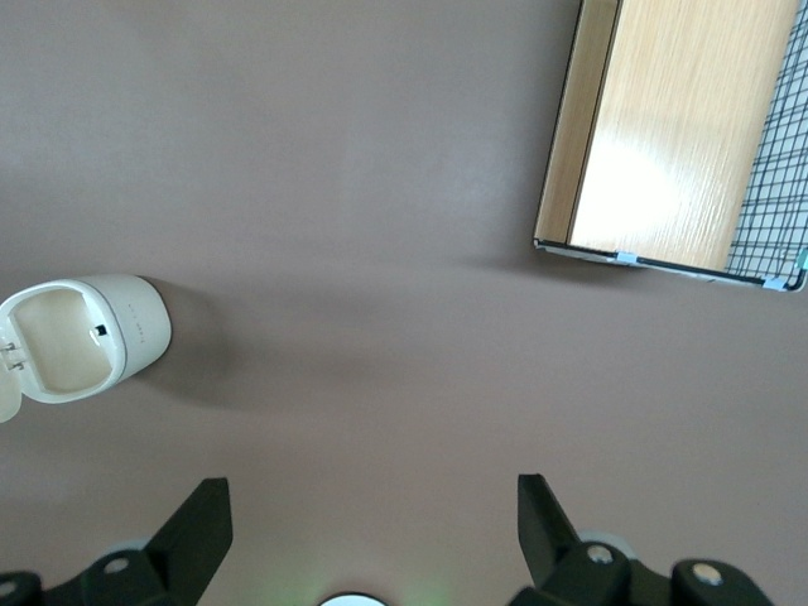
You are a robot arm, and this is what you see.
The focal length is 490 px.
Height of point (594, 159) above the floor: 15.6 cm
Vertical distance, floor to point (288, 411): 0.0 cm
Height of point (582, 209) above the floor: 15.6 cm
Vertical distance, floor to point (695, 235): 15.7 cm
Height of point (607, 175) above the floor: 15.6 cm
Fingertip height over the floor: 48.2 cm
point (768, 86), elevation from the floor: 15.7 cm
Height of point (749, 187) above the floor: 15.7 cm
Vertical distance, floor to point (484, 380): 0.0 cm
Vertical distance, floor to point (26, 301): 13.3 cm
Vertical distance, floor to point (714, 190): 15.7 cm
